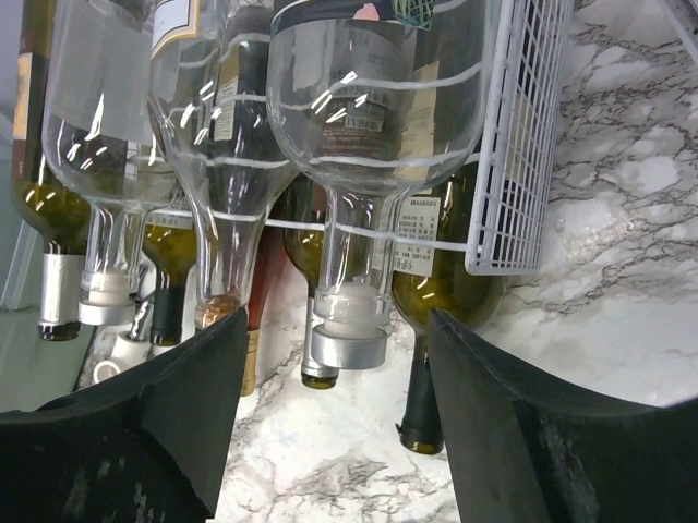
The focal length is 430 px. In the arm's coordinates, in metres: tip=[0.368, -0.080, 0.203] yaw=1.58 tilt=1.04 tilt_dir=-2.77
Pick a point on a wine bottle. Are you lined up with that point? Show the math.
Wine bottle: pixel (307, 201)
Going straight down, the gripper lands at: (375, 316)
Error right in the image ≈ -0.092 m
Error up in the image ≈ 0.073 m
Image right, in the arm's axes = (cos(yaw), sin(yaw)) = (cos(1.58), sin(1.58)) = (-0.009, 1.000)
Image up, in the arm's axes = (-sin(yaw), cos(yaw)) = (-1.000, -0.009)
Move = error right * image right + error up * image up = -0.092 * (-0.009, 1.000) + 0.073 * (-1.000, -0.009) = (-0.072, -0.093) m
Target = tip + move = (0.368, -0.080) + (-0.072, -0.093) = (0.296, -0.173) m
Distance to move = sqrt((-0.072)^2 + (-0.093)^2) = 0.118 m
Lined up (within 0.02 m)? 0.118 >= 0.02, so no
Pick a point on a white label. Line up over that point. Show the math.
White label: pixel (176, 22)
Going straight down, the gripper lands at: (375, 316)
Error right in the image ≈ -0.079 m
Error up in the image ≈ 0.134 m
Image right, in the arm's axes = (cos(yaw), sin(yaw)) = (cos(1.58), sin(1.58)) = (-0.009, 1.000)
Image up, in the arm's axes = (-sin(yaw), cos(yaw)) = (-1.000, -0.009)
Move = error right * image right + error up * image up = -0.079 * (-0.009, 1.000) + 0.134 * (-1.000, -0.009) = (-0.133, -0.080) m
Target = tip + move = (0.368, -0.080) + (-0.133, -0.080) = (0.235, -0.160) m
Distance to move = sqrt((-0.133)^2 + (-0.080)^2) = 0.155 m
Lined up to begin with (within 0.02 m)? 0.155 >= 0.02, so no
